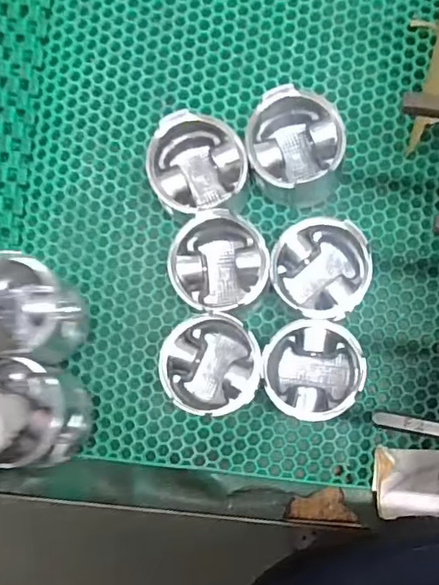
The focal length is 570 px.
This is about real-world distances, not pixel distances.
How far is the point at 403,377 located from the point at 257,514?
0.559ft

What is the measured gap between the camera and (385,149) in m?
0.511

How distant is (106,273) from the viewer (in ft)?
1.707

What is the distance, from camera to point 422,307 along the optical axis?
474mm

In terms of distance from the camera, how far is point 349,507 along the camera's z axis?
447 mm

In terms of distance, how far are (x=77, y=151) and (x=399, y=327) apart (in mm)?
321

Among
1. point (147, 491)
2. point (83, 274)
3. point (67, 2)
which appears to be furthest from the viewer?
point (67, 2)

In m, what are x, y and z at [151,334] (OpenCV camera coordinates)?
(-0.056, 0.040, 0.501)

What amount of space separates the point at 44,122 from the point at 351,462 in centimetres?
40.0

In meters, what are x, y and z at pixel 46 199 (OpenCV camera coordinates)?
(-0.146, -0.075, 0.544)

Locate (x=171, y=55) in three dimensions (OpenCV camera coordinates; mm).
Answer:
(-37, -203, 557)

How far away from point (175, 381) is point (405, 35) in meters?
0.369

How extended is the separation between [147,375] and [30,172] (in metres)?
0.207

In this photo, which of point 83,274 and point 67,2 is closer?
point 83,274

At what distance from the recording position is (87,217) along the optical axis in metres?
0.535

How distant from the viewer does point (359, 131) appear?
0.518 meters

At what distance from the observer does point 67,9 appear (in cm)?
58.0

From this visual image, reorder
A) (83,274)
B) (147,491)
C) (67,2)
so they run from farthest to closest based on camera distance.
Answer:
(67,2)
(83,274)
(147,491)

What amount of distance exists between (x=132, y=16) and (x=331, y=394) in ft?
1.251

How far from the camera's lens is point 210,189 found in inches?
20.26

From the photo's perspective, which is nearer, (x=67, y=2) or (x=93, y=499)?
(x=93, y=499)

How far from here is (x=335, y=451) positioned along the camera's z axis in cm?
45.1
